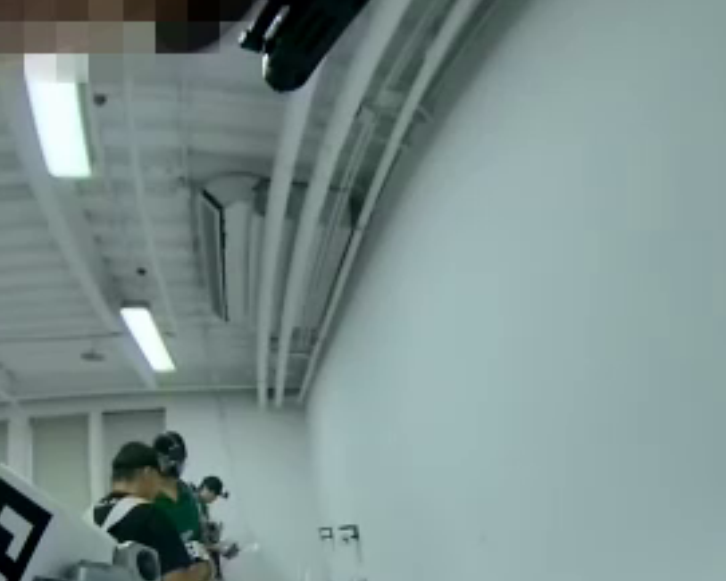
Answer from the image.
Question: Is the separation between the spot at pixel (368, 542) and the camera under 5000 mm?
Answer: Yes

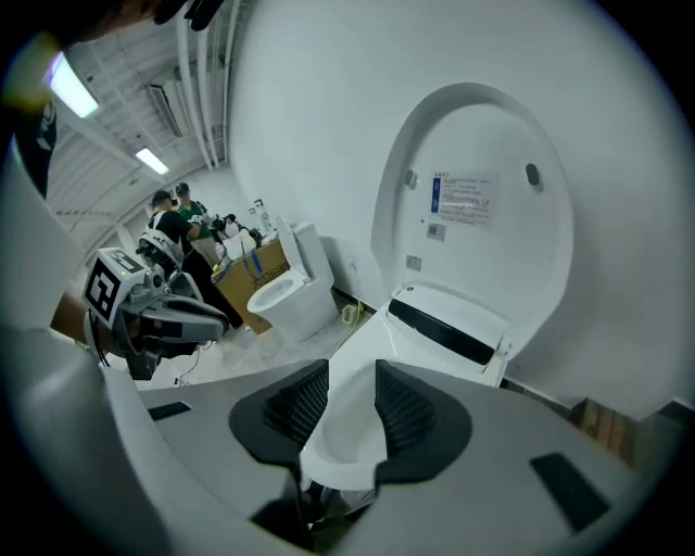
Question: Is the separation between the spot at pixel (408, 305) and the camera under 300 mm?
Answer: No

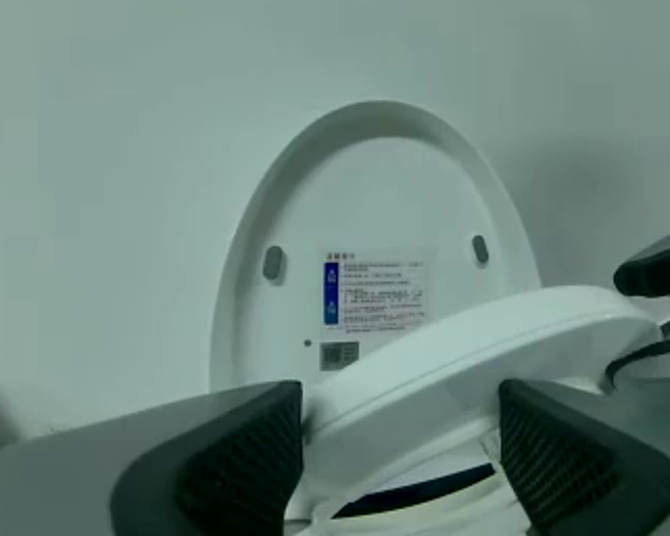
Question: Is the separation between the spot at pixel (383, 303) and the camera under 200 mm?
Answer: No

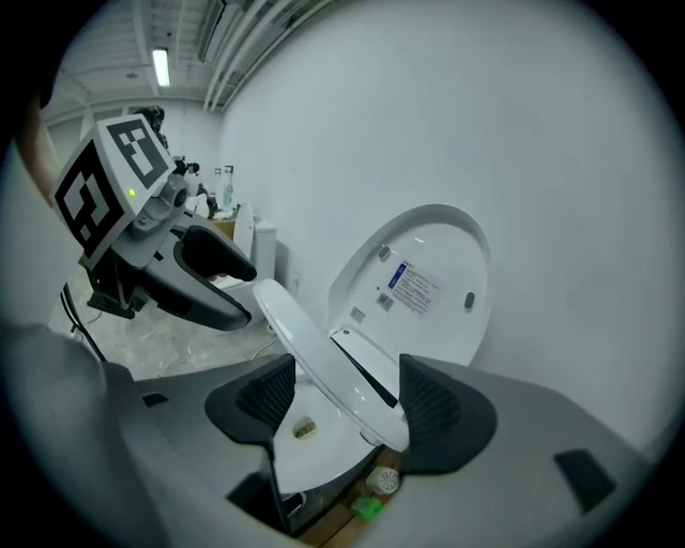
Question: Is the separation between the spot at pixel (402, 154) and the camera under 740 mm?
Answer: Yes

